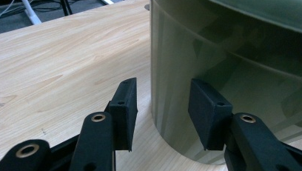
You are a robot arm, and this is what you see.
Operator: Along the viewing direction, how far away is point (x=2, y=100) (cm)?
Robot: 23.9 centimetres
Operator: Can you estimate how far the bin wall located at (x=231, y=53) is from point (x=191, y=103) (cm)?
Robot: 3.7 centimetres
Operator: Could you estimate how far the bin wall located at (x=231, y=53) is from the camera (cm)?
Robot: 8.9 centimetres
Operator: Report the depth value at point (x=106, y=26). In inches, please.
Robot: 15.4 inches
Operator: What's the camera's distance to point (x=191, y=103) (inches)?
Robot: 3.9 inches
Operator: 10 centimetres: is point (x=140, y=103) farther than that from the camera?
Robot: yes
